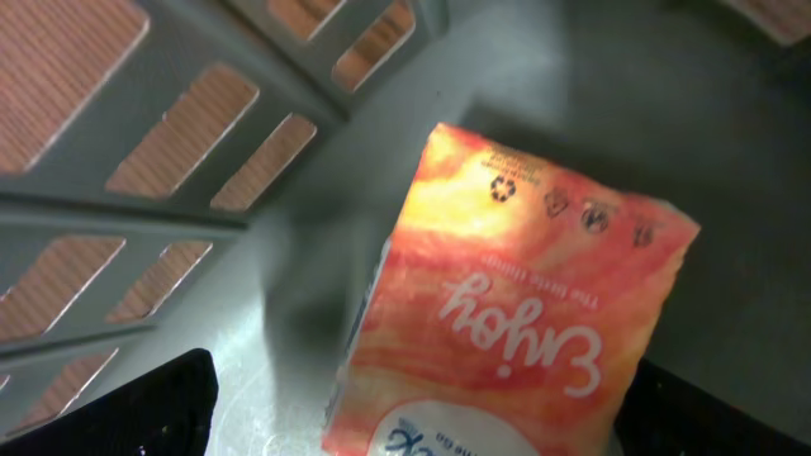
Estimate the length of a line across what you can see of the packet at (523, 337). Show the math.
True span ≈ 5.1 cm
Edge pixels: (374, 283), (631, 377)
Span in pixels = √((631 − 374)² + (377 − 283)²) = 274 px
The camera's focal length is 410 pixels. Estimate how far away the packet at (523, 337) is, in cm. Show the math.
Distance from the camera = focal length × true span ÷ span in pixels = 410 × 5.1 ÷ 274 = 7.6 cm
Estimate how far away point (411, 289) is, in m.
0.082
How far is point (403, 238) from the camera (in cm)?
8.3
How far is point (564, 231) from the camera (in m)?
0.076
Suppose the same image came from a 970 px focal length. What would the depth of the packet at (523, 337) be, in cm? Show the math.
Distance from the camera = focal length × true span ÷ span in pixels = 970 × 5.1 ÷ 274 = 18.1 cm
